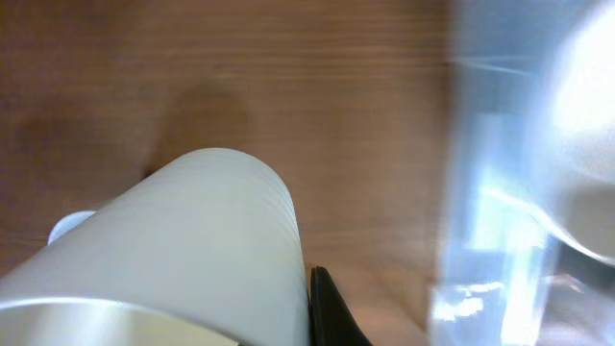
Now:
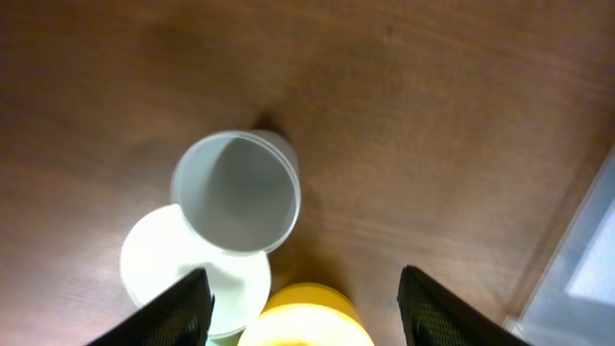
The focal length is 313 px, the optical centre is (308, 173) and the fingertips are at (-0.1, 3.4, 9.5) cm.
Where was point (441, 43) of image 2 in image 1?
[267, 65]
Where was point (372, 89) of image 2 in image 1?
[225, 123]
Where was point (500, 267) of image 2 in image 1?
[403, 242]
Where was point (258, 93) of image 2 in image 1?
[131, 154]
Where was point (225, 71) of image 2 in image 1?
[97, 144]
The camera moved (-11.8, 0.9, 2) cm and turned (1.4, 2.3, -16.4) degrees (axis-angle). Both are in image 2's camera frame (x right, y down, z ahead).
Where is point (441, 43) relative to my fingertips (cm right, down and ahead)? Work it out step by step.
Match in image 1: (267, 65)
Lens distortion: small
Without the rotation = (267, 65) rotated by (-1.4, -2.3, 16.4) degrees = (286, 64)
Parallax in x = 286 − 441 = -155 px
Pixels from centre = 286 − 308 = -22 px
Depth = (focal length × move right − pixels from centre × move ahead) / parallax = (313 × (-11.8) − (-22) × 2) / (-155) = (-3693.4 − (-44)) / (-155) = -3649.4 / (-155) = 23.5 cm
Right of the camera ≈ 10.1 cm
Down from the camera ≈ -9.9 cm
Offset = (right, down, depth) − fingertips = (10.1, -9.9, 23.5) − (-0.1, 3.4, 9.5) = (10.2, -13.3, 14.0) cm
Between the fingers? no
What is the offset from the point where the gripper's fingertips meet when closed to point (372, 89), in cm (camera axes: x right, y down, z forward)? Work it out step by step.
Match in image 1: (225, 123)
Lens distortion: small
Without the rotation = (225, 123) rotated by (-1.4, -2.3, 16.4) degrees = (229, 107)
Parallax in x = 229 − 372 = -143 px
Pixels from centre = 229 − 308 = -79 px
Depth = (focal length × move right − pixels from centre × move ahead) / parallax = (313 × (-11.8) − (-79) × 2) / (-143) = (-3693.4 − (-158)) / (-143) = -3535.4 / (-143) = 24.7 cm
Right of the camera = (x − centre x) × depth / focal length = (372 − 308) × 24.7 / 313 = 5.1 cm
Down from the camera = (y − centre y) × depth / focal length = (89 − 173) × 24.7 / 313 = -6.6 cm
Offset = (right, down, depth) − fingertips = (5.1, -6.6, 24.7) − (-0.1, 3.4, 9.5) = (5.2, -10.0, 15.2) cm
Between the fingers? no
